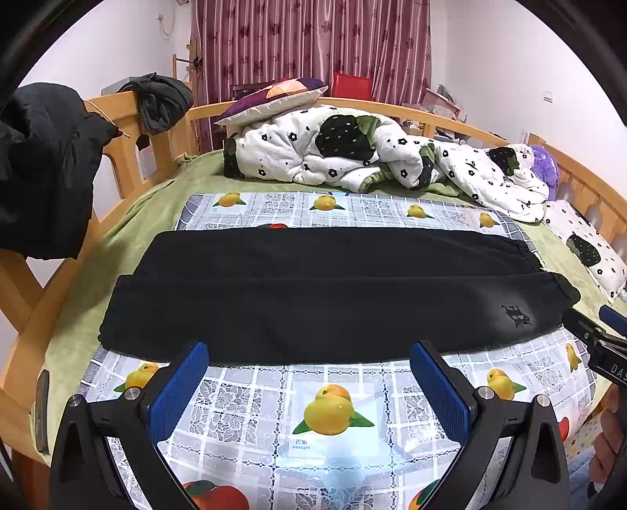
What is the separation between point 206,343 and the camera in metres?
0.285

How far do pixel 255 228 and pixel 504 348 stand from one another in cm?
51.9

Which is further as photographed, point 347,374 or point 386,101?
point 386,101

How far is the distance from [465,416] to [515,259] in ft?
1.958

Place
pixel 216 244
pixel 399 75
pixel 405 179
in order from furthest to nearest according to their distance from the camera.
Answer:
pixel 399 75, pixel 405 179, pixel 216 244

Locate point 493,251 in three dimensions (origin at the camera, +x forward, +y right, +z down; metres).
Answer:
(0.458, 0.446, -0.051)

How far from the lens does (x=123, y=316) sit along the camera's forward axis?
0.280 meters

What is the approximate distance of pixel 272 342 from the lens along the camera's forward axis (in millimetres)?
294

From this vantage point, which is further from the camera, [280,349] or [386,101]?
[386,101]

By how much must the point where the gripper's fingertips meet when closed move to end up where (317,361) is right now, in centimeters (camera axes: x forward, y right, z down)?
(15.2, 1.0, 7.3)

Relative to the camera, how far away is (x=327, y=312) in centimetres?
32.4

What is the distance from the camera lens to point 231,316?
0.316 metres

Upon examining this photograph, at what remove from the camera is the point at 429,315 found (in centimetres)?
32.0

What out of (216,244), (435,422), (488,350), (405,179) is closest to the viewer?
(435,422)

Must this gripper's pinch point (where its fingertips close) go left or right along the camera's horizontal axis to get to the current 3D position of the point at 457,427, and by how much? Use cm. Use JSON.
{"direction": "right", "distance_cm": 5.2}

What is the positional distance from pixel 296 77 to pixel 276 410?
2.428 meters

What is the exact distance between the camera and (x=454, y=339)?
291 mm

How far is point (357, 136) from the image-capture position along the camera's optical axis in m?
0.583

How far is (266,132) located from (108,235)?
0.536 m

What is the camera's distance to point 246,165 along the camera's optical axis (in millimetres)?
673

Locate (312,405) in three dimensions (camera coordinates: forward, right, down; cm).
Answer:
(24.1, 0.3, 14.8)

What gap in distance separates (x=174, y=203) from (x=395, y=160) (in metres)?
0.643

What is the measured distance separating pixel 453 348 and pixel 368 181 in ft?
1.652

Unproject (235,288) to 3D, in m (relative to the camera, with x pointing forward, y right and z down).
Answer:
(0.353, -0.113, 0.023)

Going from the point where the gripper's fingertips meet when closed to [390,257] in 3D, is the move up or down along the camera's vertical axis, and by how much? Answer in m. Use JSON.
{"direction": "up", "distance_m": 0.062}

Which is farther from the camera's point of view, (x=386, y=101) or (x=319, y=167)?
(x=386, y=101)

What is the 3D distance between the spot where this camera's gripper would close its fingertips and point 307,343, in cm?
17.4
